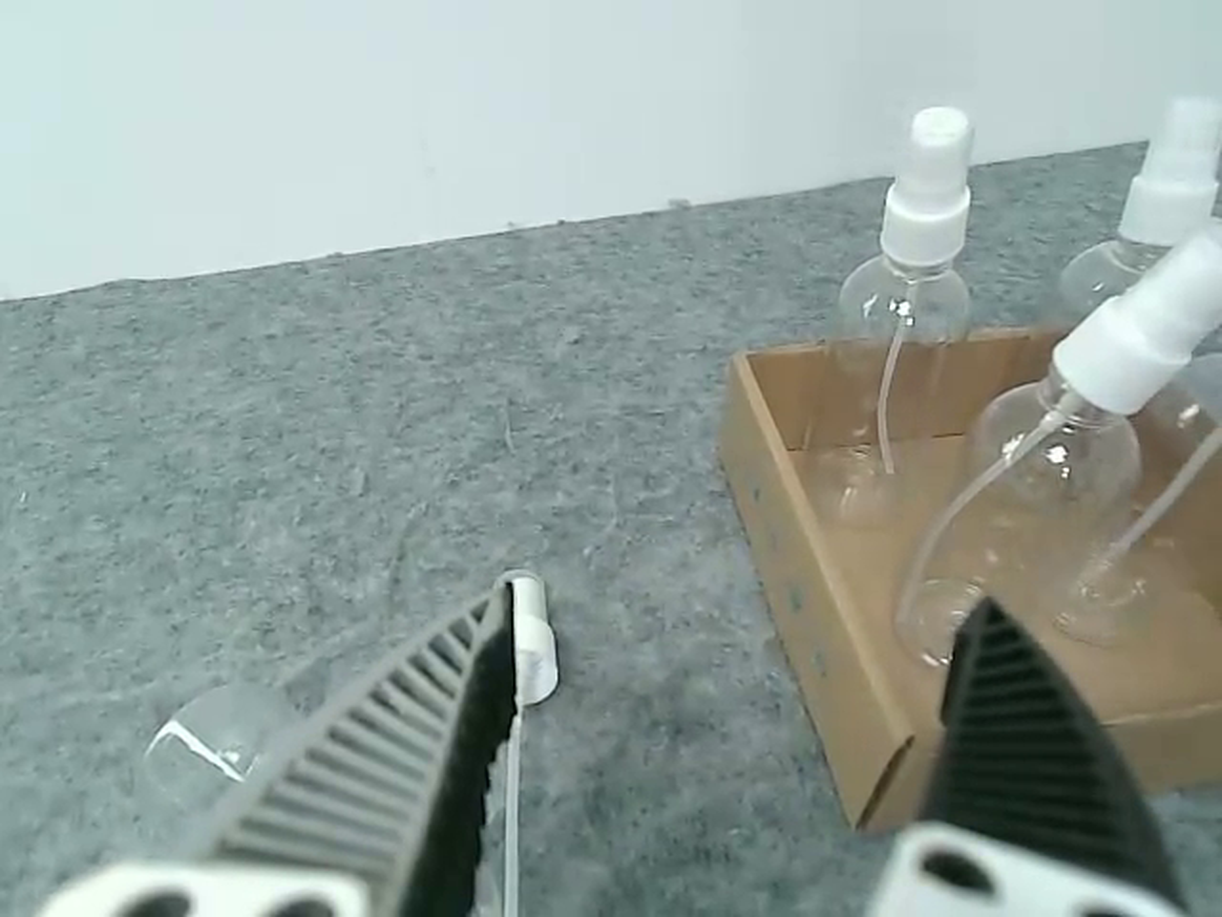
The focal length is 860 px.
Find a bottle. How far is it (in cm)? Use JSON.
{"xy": [905, 297], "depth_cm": 26.1}
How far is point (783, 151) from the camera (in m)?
0.528
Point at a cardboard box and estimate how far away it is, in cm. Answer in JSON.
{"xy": [829, 577], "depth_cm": 23.7}
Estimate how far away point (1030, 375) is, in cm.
33.3
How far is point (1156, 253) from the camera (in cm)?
26.1
